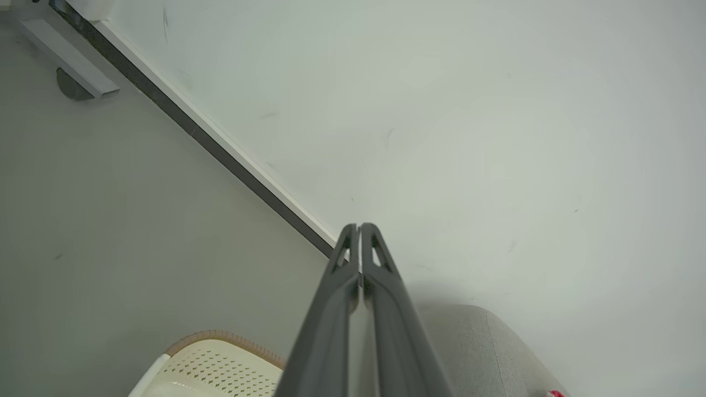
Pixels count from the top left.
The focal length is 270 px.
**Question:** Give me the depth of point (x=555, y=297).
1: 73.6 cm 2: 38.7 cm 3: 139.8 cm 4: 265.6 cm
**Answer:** 1

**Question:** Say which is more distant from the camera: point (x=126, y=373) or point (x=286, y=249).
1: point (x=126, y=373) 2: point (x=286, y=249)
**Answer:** 2

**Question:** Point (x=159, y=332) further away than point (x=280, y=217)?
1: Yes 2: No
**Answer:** 2

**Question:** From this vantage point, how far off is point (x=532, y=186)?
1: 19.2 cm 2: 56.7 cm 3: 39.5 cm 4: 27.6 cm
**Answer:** 2

